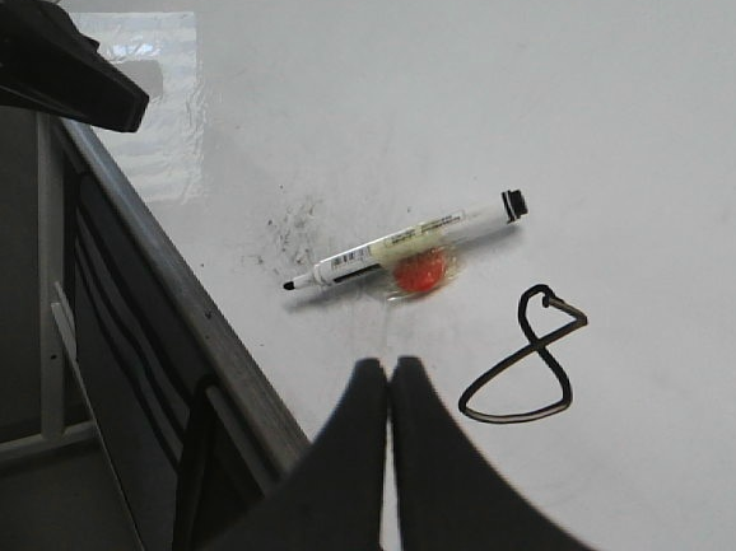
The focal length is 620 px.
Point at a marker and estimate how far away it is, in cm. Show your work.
Location: (470, 223)
Edges: (288, 290), (523, 202)
Size in pixels = √((523 − 288)² + (290 − 202)²) = 251 px
Physical size ≈ 13.5 cm
Distance from the camera = focal length × physical size / size in pixels = 620 × 13.5 / 251 = 33.3 cm
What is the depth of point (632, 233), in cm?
28.2
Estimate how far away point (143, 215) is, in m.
0.47
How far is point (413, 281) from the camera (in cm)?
32.1
